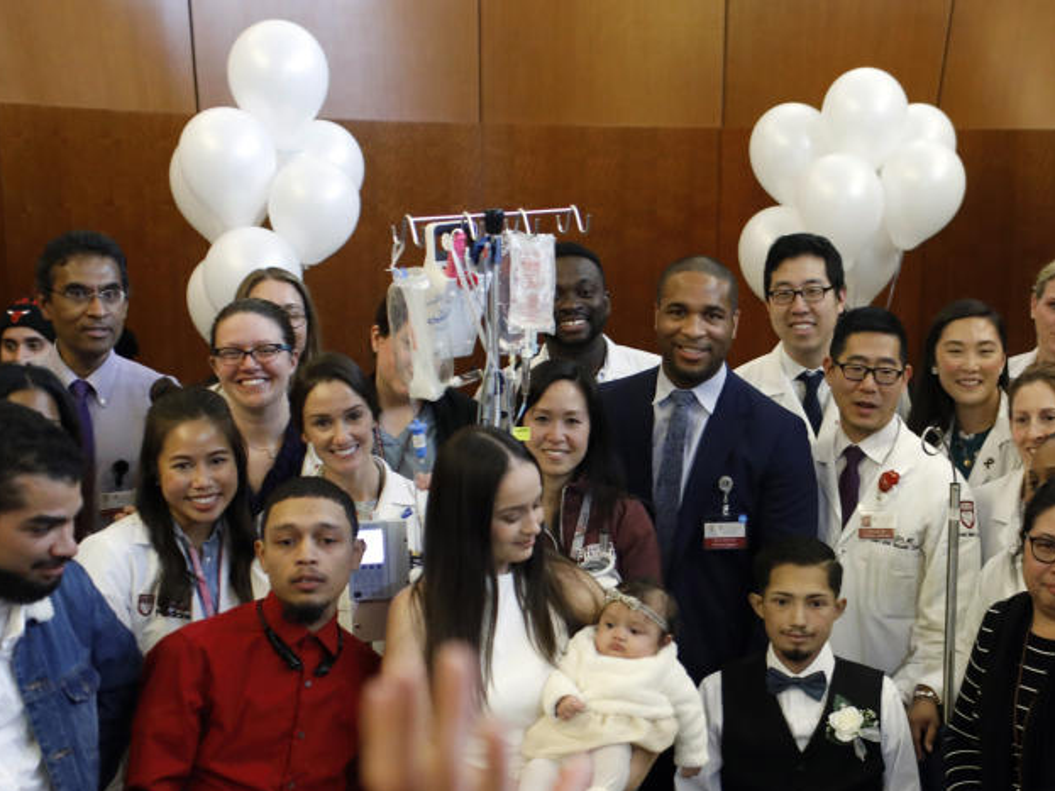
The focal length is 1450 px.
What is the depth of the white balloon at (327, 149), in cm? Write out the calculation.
Edge pixels: (299, 136), (365, 174)
True span ≈ 27.9 cm
Span in the image = sqrt((365 - 299)^2 + (174 - 136)^2) = 76 px
Depth = focal length * true span / span in the image = 1450 * 27.9 / 76 = 532.3 cm
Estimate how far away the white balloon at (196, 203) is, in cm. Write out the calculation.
Edge pixels: (172, 154), (218, 236)
True span ≈ 32.9 cm
Span in the image = sqrt((218 - 172)^2 + (236 - 154)^2) = 94 px
Depth = focal length * true span / span in the image = 1450 * 32.9 / 94 = 507.5 cm
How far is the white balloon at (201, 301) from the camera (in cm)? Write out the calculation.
Edge pixels: (204, 259), (204, 341)
True span ≈ 28.4 cm
Span in the image = 341 - 259 = 82 px
Depth = focal length * true span / span in the image = 1450 * 28.4 / 82 = 502.2 cm
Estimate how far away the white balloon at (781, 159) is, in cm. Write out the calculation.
Edge pixels: (785, 102), (784, 203)
True span ≈ 38.8 cm
Span in the image = sqrt((785 - 784)^2 + (203 - 102)^2) = 101 px
Depth = focal length * true span / span in the image = 1450 * 38.8 / 101 = 557.0 cm
